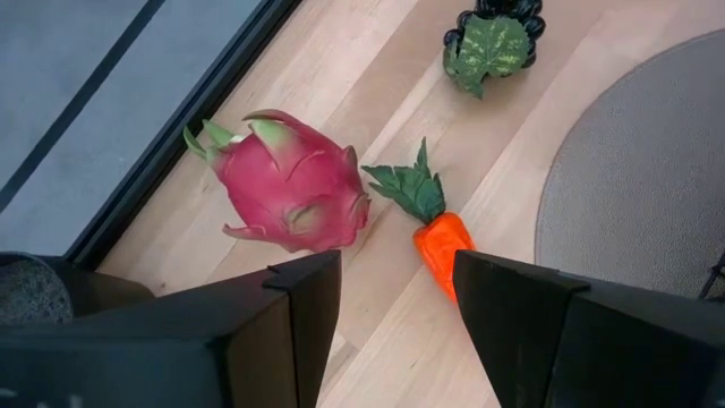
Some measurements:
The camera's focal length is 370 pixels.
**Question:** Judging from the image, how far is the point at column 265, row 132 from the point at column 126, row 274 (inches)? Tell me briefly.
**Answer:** Estimated: 8.7 inches.

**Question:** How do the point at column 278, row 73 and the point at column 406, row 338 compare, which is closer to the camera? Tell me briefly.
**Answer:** The point at column 406, row 338, it seems.

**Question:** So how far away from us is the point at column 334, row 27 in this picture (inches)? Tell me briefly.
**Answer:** It's roughly 14.4 inches from the lens.

